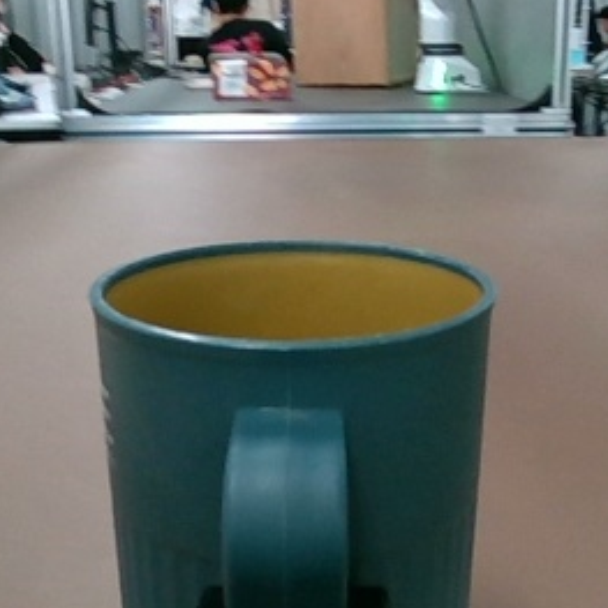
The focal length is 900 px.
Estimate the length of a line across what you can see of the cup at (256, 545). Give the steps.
Physical span: about 6.6 cm
Edge pixels: (119, 559), (471, 524)
Span in pixels = sqrt((471 - 119)^2 + (559 - 524)^2) = 354 px
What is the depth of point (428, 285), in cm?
20.1
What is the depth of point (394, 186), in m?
1.075
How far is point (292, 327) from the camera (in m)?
0.212
